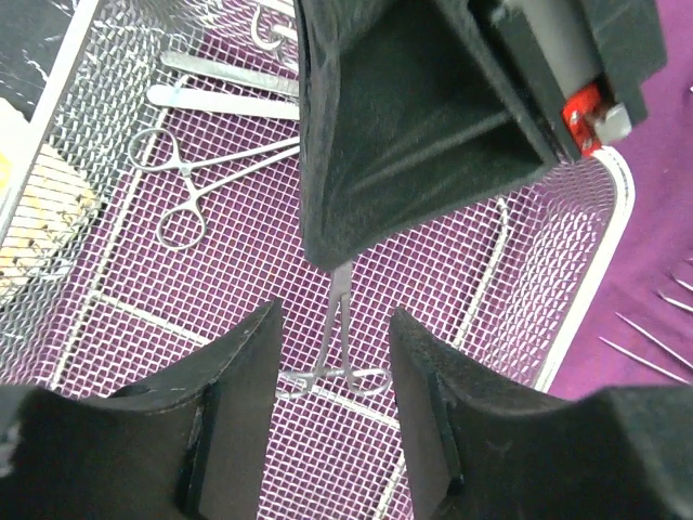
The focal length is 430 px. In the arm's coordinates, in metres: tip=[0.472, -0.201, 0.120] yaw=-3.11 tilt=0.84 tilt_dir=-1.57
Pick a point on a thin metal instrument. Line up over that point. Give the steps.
Thin metal instrument: at (301, 381)
Where the gripper would land: (330, 290)
Offset right in the image ≈ -0.017 m
Offset up in the image ≈ -0.054 m
Image right, in the arm's axes = (cos(yaw), sin(yaw)) = (cos(-3.11), sin(-3.11)) = (-1.000, -0.032)
Image up, in the arm's axes = (-sin(yaw), cos(yaw)) = (0.032, -1.000)
Move = offset right * image right + offset up * image up = -0.017 * (-1.000, -0.032) + (-0.054) * (0.032, -1.000) = (0.015, 0.055) m
New position = tip + move = (0.472, -0.201) + (0.015, 0.055) = (0.487, -0.146) m
Distance to move = sqrt(0.015^2 + 0.055^2) = 0.057 m
Lined up to begin with (within 0.02 m)? 0.057 >= 0.02, so no
